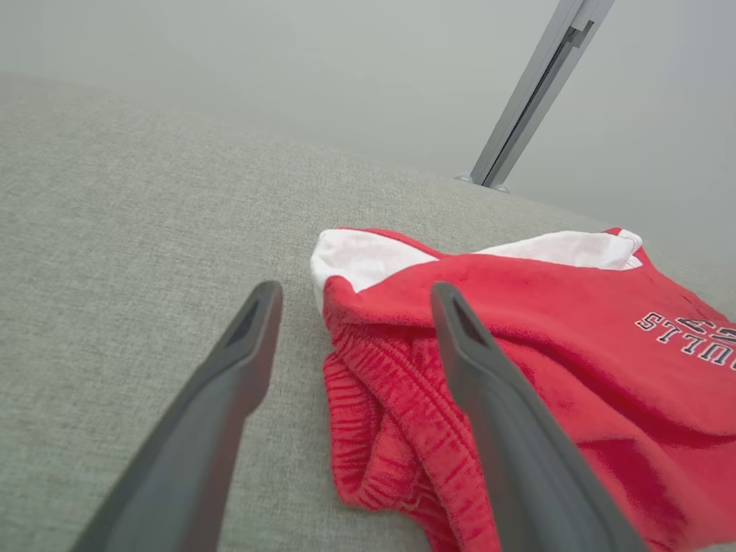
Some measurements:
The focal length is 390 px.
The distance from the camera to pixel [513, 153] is 64 cm.
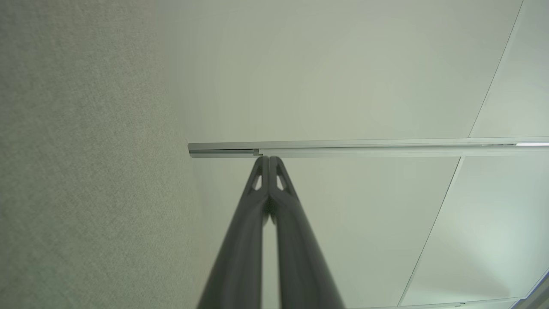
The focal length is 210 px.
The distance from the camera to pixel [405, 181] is 74 cm.
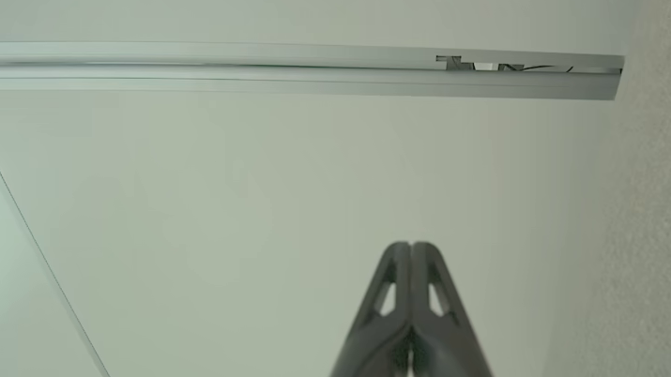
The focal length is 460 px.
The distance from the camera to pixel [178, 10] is 69 cm.
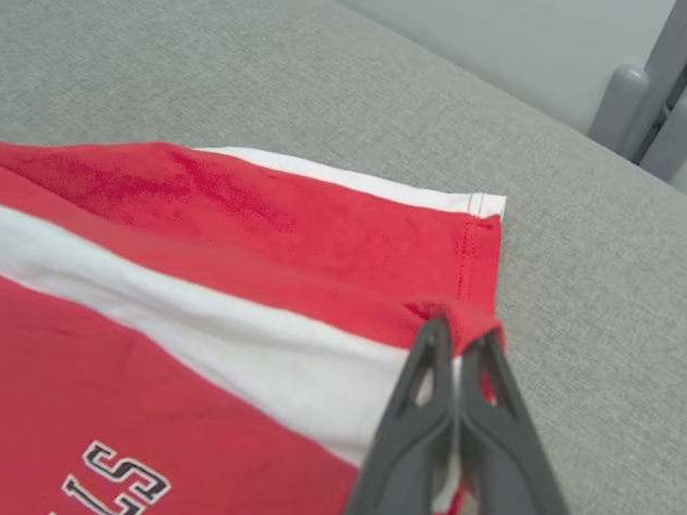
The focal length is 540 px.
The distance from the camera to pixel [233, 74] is 33 cm.
